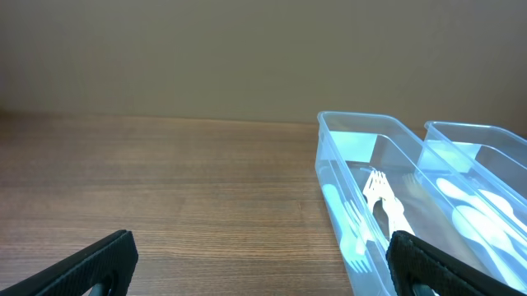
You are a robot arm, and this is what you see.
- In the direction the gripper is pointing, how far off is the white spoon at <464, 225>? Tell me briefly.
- About 0.209 m, forward only.
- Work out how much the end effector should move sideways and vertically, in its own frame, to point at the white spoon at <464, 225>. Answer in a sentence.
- It's 0.274 m to the right and 0.182 m down.
